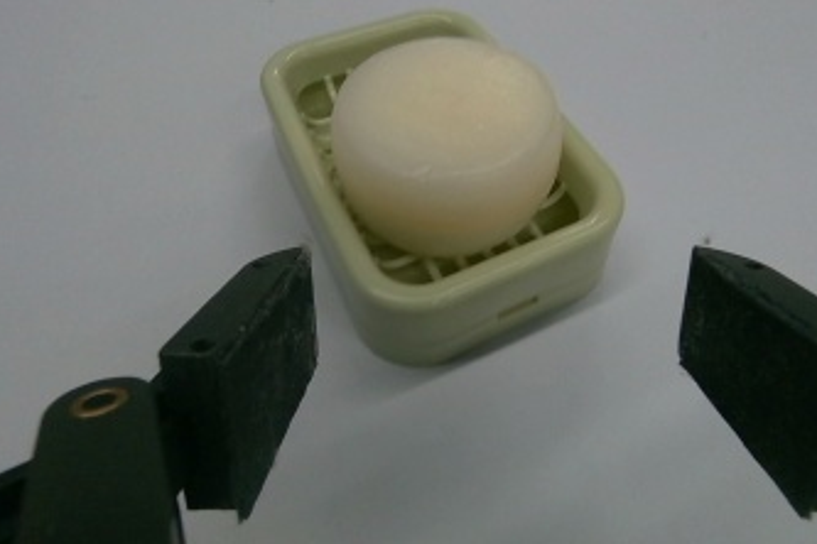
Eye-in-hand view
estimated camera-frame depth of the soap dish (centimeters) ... 13.6
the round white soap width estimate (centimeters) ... 6.2
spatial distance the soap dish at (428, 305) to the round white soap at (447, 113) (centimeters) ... 5.1
